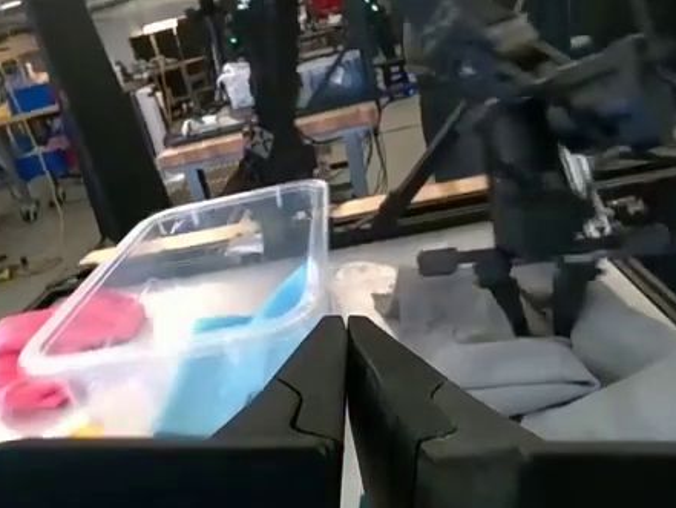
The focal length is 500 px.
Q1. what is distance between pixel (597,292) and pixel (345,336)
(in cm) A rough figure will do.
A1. Approx. 36 centimetres.

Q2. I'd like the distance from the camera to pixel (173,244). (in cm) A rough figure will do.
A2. Approx. 48 centimetres.

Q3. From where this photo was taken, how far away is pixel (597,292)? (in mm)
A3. Approx. 398 millimetres.

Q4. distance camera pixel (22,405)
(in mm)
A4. Approx. 484 millimetres.

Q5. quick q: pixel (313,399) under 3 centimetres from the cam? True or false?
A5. False.

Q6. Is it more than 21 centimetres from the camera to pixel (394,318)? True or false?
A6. True.

